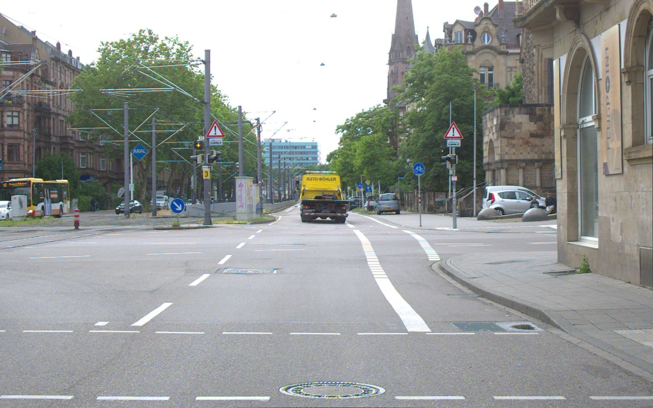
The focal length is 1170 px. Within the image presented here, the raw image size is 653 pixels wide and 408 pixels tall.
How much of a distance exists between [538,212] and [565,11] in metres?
35.6

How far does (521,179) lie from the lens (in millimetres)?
72257

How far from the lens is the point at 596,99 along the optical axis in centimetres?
2089

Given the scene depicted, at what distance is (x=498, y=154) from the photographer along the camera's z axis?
76973mm

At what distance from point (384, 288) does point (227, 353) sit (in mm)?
8954

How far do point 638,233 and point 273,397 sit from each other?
32.8 ft

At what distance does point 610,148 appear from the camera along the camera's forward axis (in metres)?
18.5

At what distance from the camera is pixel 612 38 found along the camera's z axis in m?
18.2

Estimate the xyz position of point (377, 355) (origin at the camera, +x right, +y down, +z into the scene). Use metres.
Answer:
(0.49, 1.42, 10.67)

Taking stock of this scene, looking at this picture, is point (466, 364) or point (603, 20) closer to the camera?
point (466, 364)

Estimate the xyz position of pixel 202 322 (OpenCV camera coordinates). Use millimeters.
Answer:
(-1407, 1404, 13405)

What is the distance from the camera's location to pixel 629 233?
17.5 m

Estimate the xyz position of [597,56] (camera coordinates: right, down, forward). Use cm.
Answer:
(474, -248, 2025)

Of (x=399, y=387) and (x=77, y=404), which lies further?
(x=399, y=387)

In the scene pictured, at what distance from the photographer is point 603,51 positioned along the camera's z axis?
1886 cm

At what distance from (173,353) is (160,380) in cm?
171

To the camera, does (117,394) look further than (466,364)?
No

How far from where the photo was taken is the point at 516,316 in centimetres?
1447

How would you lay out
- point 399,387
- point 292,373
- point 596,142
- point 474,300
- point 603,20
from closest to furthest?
point 399,387, point 292,373, point 474,300, point 603,20, point 596,142

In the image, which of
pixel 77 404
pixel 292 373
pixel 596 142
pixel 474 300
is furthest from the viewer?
pixel 596 142

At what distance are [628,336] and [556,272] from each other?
27.7 feet

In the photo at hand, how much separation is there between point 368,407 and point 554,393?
1502mm

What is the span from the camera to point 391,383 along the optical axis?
9.01 m
